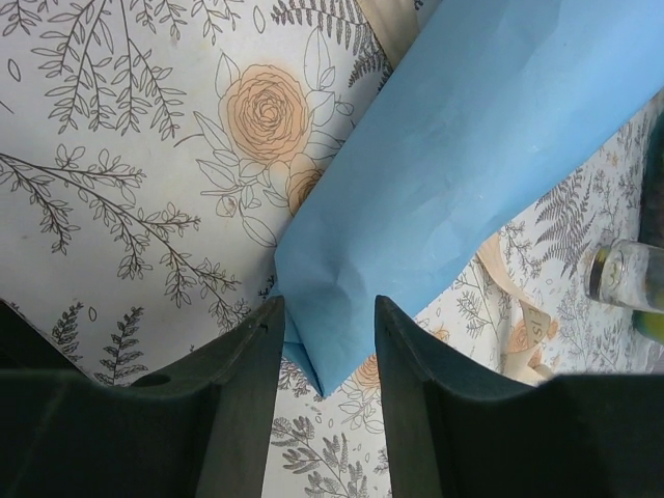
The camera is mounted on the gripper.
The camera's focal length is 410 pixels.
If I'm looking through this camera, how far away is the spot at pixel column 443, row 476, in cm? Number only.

6.4

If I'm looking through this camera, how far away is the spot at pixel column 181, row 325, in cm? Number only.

16.4

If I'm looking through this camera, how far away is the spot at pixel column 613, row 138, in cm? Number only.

37.6

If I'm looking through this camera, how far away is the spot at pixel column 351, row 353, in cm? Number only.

17.4

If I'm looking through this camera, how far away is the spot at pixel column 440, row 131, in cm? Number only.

16.5

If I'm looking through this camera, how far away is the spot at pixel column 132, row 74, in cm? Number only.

13.6

